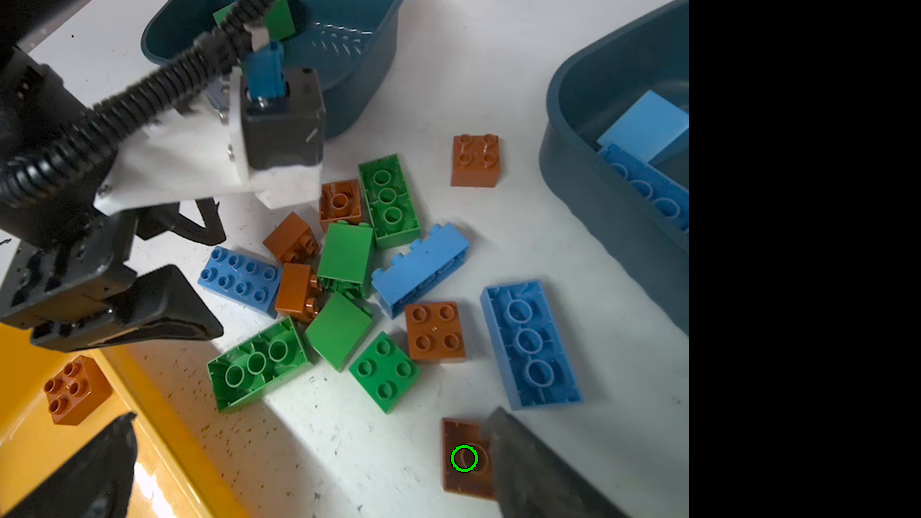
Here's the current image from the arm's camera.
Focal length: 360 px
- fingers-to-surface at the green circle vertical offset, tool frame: Down 10 cm.
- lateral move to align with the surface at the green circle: Right 8 cm.
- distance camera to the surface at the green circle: 19 cm.
